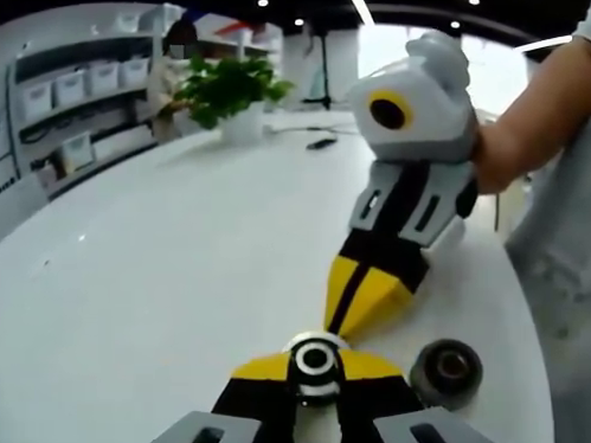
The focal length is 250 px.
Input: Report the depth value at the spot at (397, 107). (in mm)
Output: Somewhere near 128 mm.
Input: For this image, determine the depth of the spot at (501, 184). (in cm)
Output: It's about 15.8 cm away.
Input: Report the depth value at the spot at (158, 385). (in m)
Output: I'd say 0.116 m.
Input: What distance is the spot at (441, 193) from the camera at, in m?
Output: Roughly 0.132 m from the viewpoint.
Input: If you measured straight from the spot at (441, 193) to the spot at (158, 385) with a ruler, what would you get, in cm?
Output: Roughly 21.2 cm in a straight line.
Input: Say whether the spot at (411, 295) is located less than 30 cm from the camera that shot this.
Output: Yes
